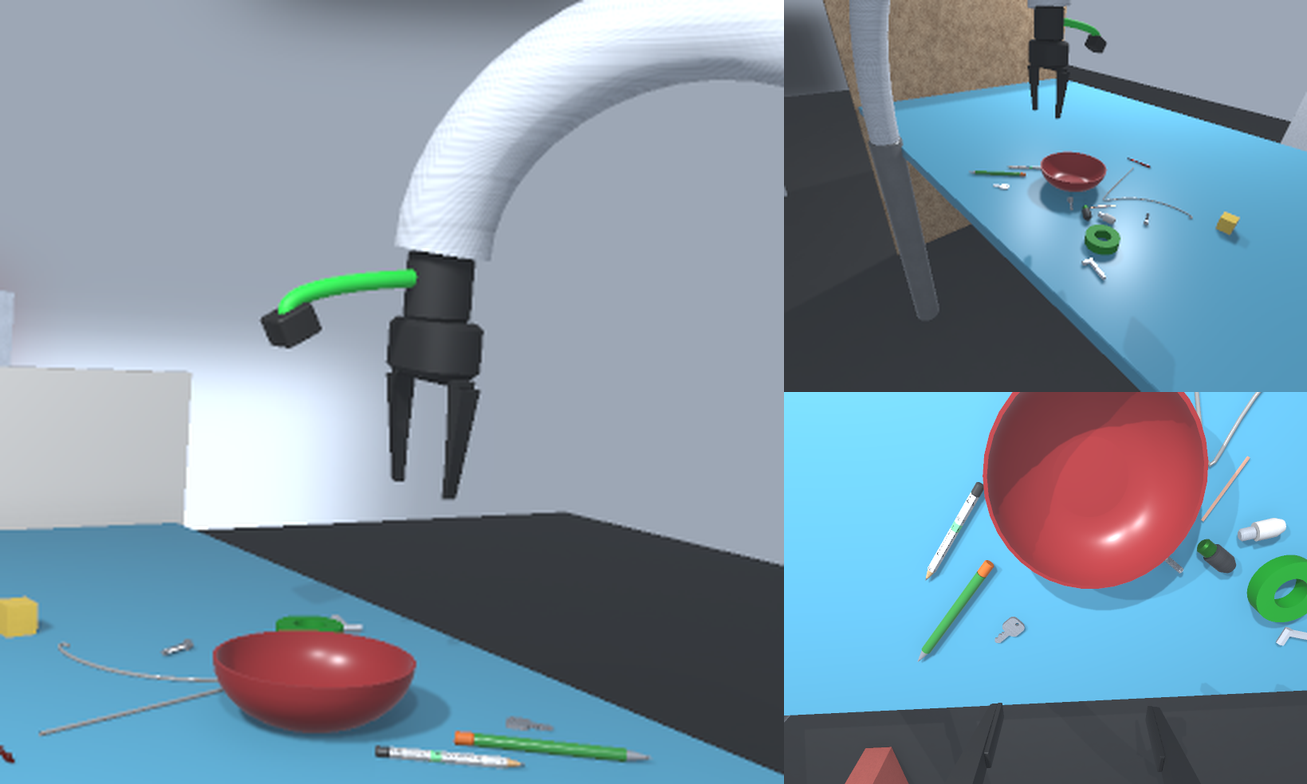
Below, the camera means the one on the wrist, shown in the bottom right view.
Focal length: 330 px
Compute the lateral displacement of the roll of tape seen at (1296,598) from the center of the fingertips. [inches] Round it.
right: 9 inches

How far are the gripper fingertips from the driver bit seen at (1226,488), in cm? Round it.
24 centimetres

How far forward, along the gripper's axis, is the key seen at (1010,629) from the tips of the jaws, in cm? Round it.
18 centimetres

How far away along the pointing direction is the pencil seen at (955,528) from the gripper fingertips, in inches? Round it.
7 inches

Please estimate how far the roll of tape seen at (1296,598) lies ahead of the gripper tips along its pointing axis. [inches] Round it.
7 inches

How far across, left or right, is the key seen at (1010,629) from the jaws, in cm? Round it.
left: 7 centimetres

